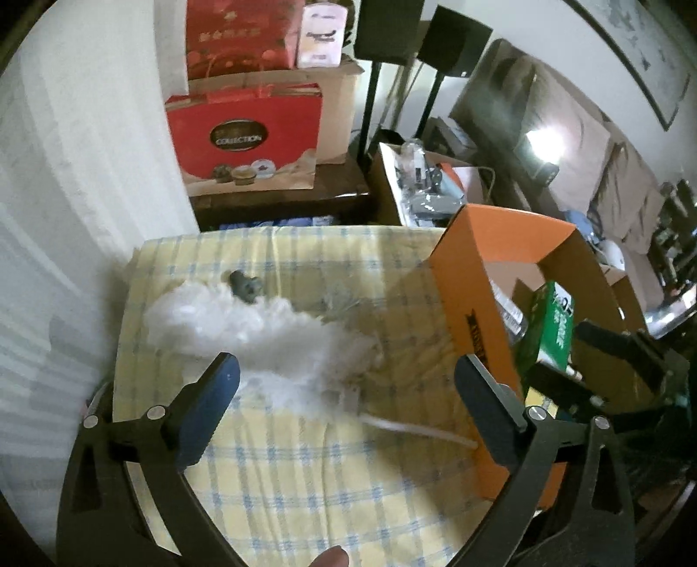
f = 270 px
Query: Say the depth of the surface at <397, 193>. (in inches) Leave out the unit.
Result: 22.5
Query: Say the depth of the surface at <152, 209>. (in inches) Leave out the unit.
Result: 12.5
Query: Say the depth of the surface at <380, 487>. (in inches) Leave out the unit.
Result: 7.3
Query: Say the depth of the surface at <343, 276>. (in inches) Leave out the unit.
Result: 11.4
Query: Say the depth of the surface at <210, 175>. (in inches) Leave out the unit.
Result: 19.6
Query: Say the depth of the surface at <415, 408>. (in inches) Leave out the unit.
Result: 9.0
